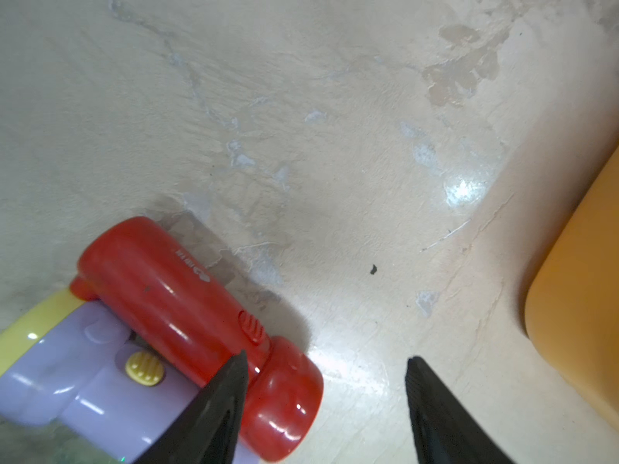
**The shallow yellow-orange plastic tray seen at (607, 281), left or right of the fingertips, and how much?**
Right by 14.7 cm

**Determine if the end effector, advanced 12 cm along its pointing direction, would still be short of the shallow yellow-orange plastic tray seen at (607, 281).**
No

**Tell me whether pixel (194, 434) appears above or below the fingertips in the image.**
Below

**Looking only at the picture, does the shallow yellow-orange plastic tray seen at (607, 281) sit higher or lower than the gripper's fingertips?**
Higher

